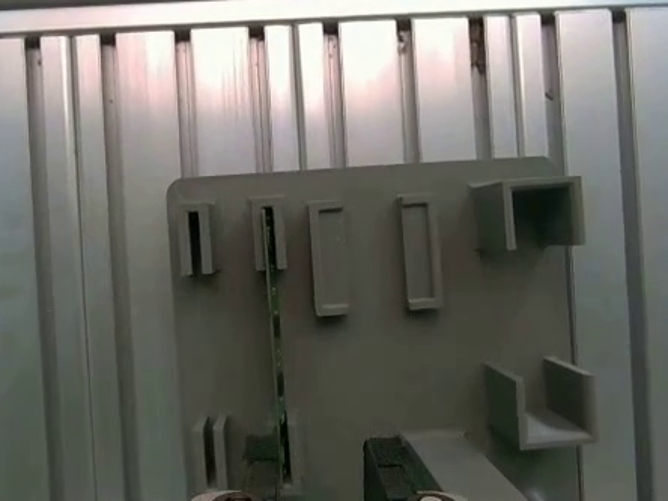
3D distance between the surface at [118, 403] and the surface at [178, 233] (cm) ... 10.1
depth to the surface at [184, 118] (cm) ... 31.5
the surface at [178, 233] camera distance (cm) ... 28.6
